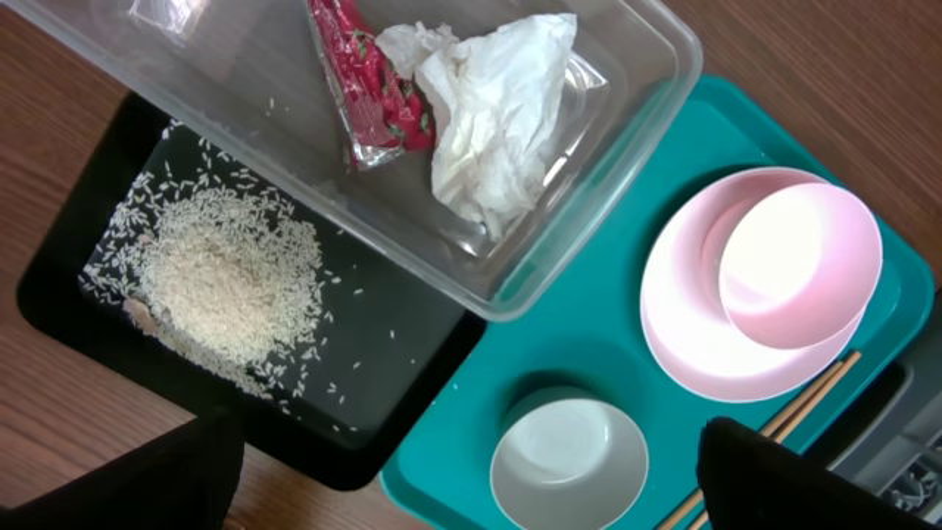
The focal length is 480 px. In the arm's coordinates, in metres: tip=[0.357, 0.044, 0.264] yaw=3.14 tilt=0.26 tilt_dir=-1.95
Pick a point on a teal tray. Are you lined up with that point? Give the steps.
Teal tray: pixel (574, 339)
Where the gripper would land: (436, 235)
Error right in the image ≈ 0.111 m
Error up in the image ≈ -0.085 m
Image right, in the arm's axes = (cos(yaw), sin(yaw)) = (cos(3.14), sin(3.14)) = (-1.000, 0.002)
Image up, in the arm's axes = (-sin(yaw), cos(yaw)) = (-0.002, -1.000)
Move = error right * image right + error up * image up = 0.111 * (-1.000, 0.002) + (-0.085) * (-0.002, -1.000) = (-0.111, 0.085) m
Goal = tip + move = (0.357, 0.044) + (-0.111, 0.085) = (0.246, 0.129) m
Length of the move = sqrt((-0.111)^2 + 0.085^2) = 0.140 m
Lined up (within 0.02 m)? 0.140 >= 0.02, so no
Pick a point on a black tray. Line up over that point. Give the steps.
Black tray: pixel (90, 329)
Where the gripper would land: (436, 235)
Error right in the image ≈ -0.253 m
Error up in the image ≈ -0.067 m
Image right, in the arm's axes = (cos(yaw), sin(yaw)) = (cos(3.14), sin(3.14)) = (-1.000, 0.002)
Image up, in the arm's axes = (-sin(yaw), cos(yaw)) = (-0.002, -1.000)
Move = error right * image right + error up * image up = -0.253 * (-1.000, 0.002) + (-0.067) * (-0.002, -1.000) = (0.253, 0.066) m
Goal = tip + move = (0.357, 0.044) + (0.253, 0.066) = (0.610, 0.110) m
Length of the move = sqrt(0.253^2 + 0.066^2) = 0.261 m
Lined up before moving (within 0.02 m)? 0.261 >= 0.02, so no
